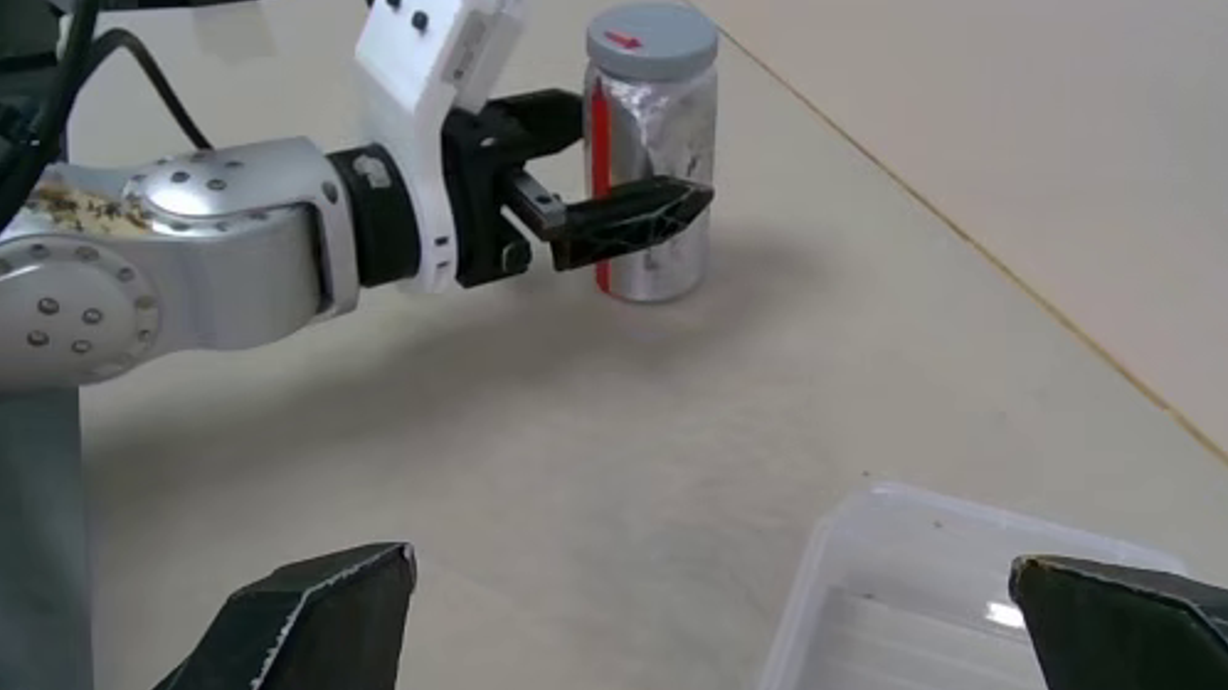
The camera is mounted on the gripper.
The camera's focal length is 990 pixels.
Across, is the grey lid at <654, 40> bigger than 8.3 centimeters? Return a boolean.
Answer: False
